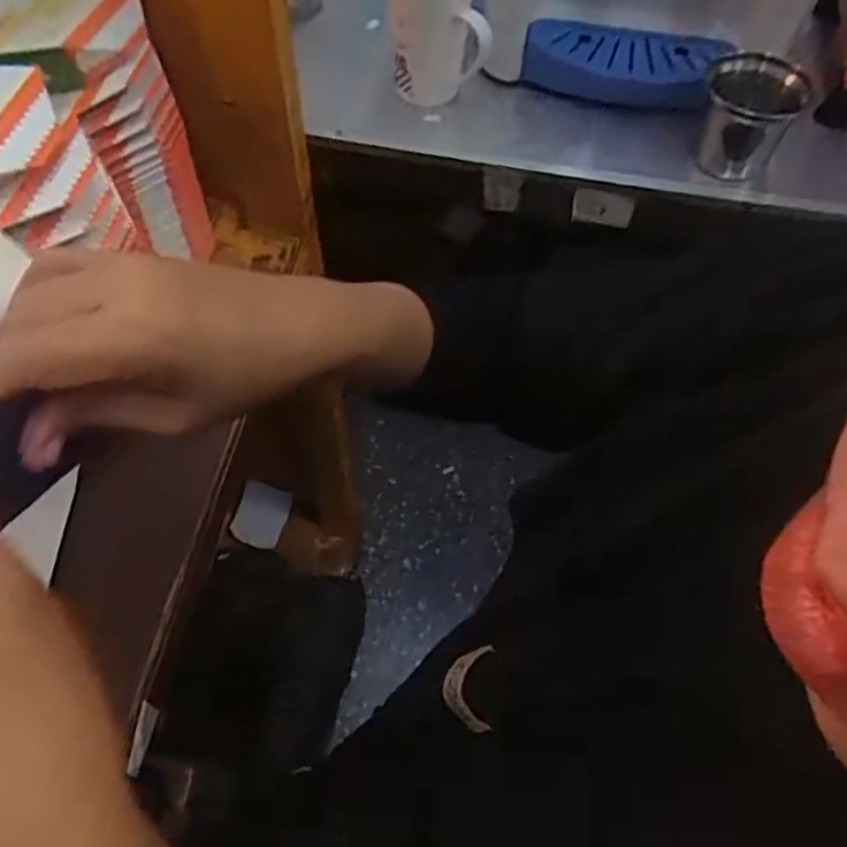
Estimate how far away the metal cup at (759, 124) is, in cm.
69.4
